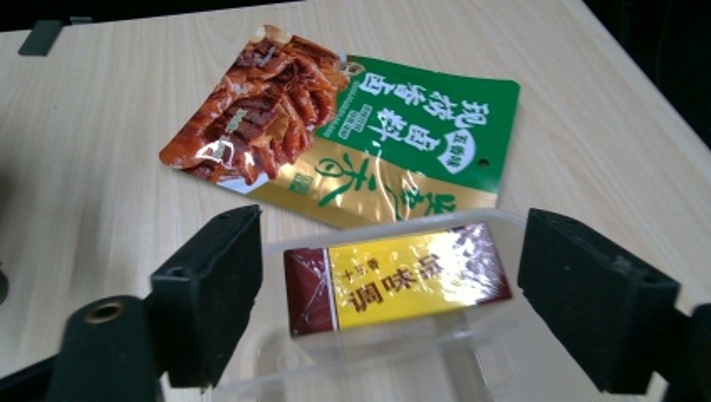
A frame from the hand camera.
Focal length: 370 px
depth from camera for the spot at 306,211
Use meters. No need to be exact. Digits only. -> 0.24
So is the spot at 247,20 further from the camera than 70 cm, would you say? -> no
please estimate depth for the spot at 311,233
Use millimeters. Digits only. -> 238
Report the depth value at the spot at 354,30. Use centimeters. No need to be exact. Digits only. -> 34
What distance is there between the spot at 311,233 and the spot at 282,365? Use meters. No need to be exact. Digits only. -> 0.08
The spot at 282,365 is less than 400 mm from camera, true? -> yes
